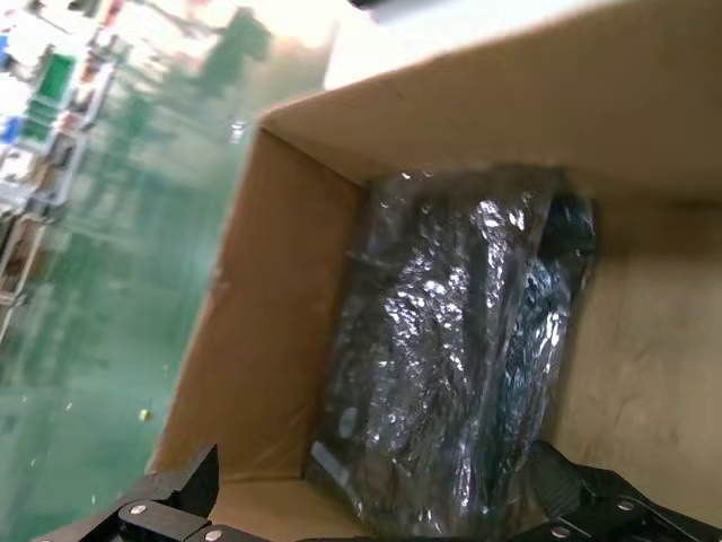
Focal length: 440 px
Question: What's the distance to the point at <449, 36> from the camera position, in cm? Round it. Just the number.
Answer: 42

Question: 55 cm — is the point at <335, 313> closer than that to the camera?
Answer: Yep.

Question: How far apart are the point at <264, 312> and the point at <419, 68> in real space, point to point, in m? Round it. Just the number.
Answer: 0.18

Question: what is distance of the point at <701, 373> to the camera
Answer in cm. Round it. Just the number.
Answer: 22

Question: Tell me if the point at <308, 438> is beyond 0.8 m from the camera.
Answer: Nope.

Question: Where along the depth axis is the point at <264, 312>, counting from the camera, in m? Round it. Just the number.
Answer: 0.30

